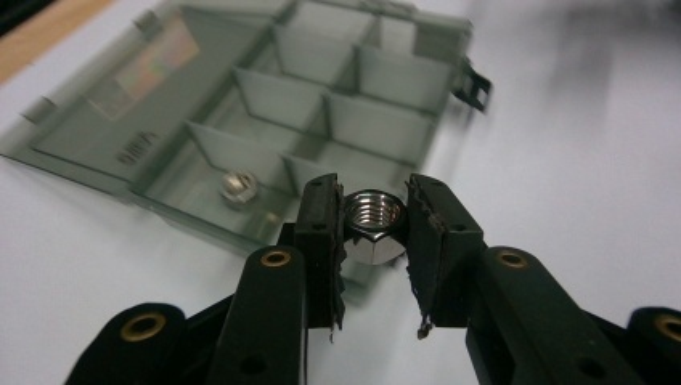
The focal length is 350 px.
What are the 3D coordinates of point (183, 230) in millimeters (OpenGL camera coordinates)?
(-92, -22, -204)

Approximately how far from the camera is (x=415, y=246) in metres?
0.091

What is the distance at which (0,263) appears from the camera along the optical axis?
0.198 m

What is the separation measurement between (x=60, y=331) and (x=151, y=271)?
5.0cm

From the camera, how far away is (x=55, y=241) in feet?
0.671

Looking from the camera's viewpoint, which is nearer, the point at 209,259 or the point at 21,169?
the point at 209,259

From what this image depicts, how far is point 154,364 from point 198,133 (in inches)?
6.52

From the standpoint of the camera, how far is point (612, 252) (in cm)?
19.0

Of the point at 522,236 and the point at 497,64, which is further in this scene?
the point at 497,64

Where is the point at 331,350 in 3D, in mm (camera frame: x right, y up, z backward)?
(-4, -77, -169)

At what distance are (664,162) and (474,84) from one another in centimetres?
12.9

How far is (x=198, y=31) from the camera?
30.2 centimetres

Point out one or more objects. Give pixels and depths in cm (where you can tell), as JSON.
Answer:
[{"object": "steel hex nut", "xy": [373, 225]}, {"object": "box", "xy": [265, 105], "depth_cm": 23.4}]

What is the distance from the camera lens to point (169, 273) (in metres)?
0.192

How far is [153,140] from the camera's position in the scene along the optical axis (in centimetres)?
22.0

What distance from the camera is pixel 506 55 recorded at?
0.908 ft

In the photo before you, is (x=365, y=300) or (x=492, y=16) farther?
(x=492, y=16)

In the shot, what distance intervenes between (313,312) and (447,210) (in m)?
0.039
